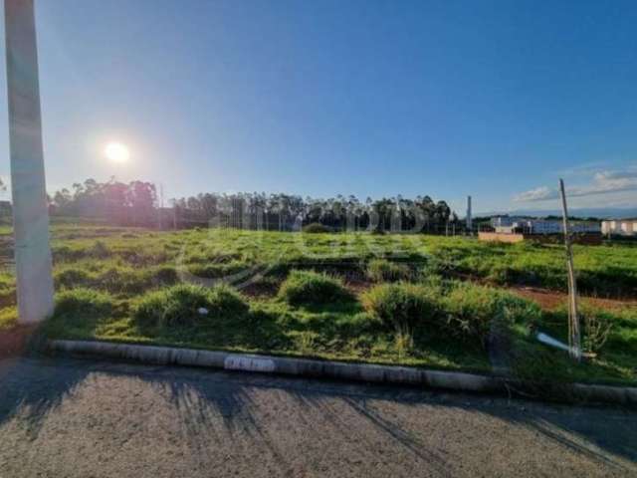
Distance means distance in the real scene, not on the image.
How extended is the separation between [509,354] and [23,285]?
199 inches

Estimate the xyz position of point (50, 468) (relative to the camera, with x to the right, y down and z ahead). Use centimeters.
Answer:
(-142, 121, 175)

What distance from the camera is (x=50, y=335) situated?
346 centimetres

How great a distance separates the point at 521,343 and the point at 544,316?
1.41 metres

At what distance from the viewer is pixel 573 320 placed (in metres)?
2.95

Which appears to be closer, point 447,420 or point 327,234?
point 447,420

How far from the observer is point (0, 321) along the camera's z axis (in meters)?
3.74

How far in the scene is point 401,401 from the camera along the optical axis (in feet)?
7.95

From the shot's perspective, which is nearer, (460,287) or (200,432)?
(200,432)

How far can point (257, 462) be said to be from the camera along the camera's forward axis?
1787 millimetres

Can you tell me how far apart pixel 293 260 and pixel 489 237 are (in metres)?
22.1

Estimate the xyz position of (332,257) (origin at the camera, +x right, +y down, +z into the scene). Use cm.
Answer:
(37, 47, 838)

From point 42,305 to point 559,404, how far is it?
511cm

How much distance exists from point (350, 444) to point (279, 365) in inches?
43.0

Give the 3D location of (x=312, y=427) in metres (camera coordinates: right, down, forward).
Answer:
(-0.04, 1.19, 2.10)

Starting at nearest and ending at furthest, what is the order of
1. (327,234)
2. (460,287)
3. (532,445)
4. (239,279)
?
(532,445), (460,287), (239,279), (327,234)

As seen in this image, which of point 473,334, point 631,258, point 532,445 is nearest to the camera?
point 532,445

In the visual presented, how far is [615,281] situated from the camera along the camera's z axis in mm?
6902

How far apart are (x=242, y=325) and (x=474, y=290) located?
2786 millimetres

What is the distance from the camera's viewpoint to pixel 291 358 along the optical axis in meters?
2.94

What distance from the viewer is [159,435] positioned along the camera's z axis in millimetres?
2014

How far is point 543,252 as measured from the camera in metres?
11.5
